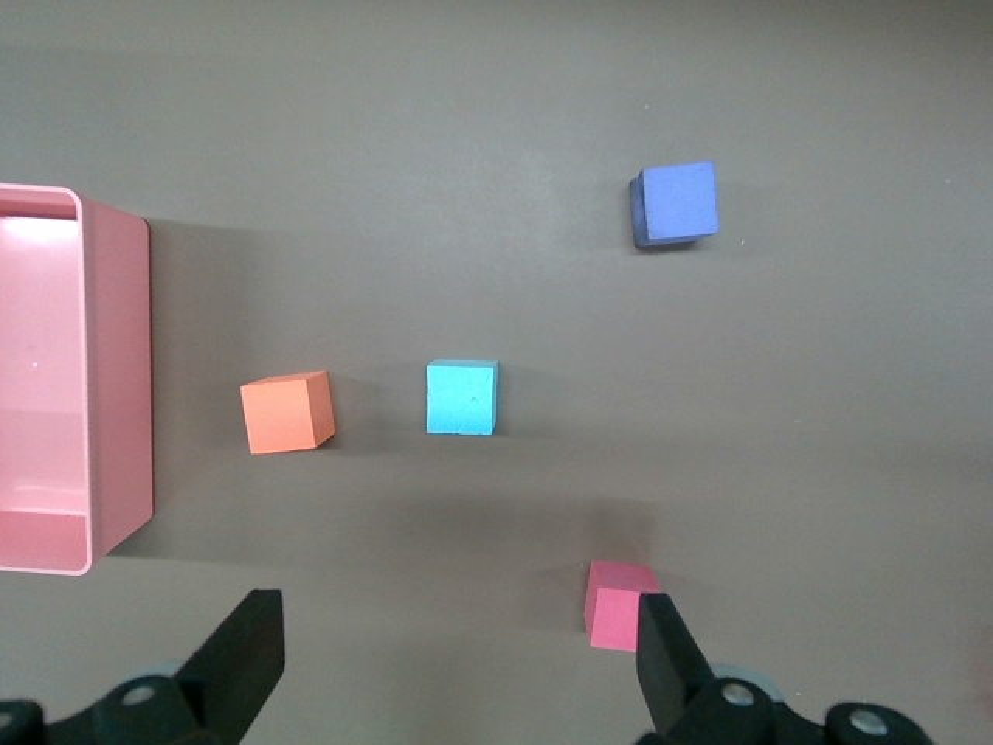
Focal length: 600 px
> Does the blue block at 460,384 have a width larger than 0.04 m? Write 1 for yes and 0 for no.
1
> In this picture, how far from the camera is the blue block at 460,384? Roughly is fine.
0.52 m
